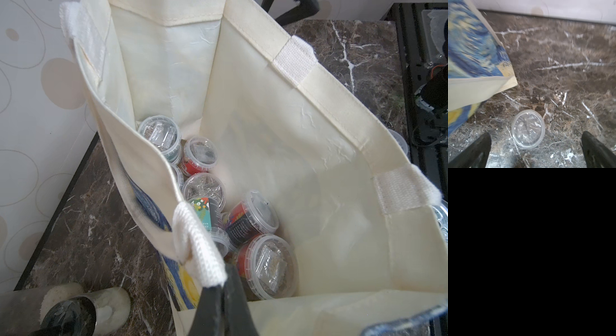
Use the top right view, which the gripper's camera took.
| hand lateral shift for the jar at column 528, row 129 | 2 centimetres left |
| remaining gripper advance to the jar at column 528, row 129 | 9 centimetres |
